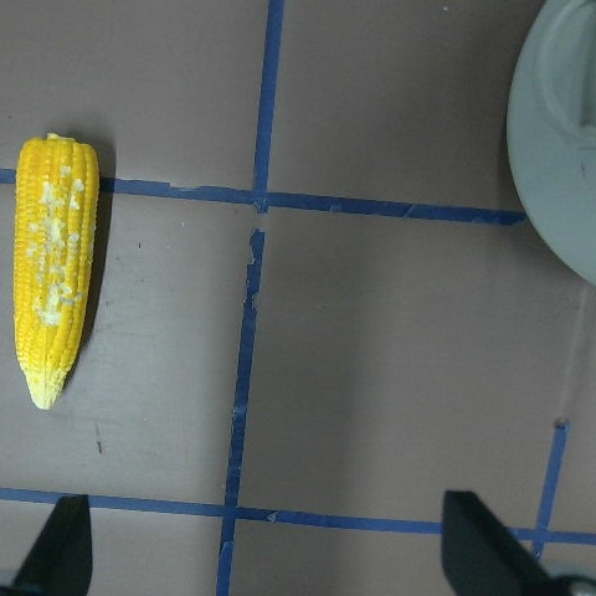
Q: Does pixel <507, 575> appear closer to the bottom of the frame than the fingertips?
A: yes
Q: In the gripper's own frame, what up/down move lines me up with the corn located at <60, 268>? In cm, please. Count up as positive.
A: 5.4
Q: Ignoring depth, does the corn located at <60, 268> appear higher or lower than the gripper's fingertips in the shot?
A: higher
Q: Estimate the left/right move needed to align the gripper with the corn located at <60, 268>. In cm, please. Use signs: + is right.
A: -11.2
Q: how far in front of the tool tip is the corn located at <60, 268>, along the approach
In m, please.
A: 0.206
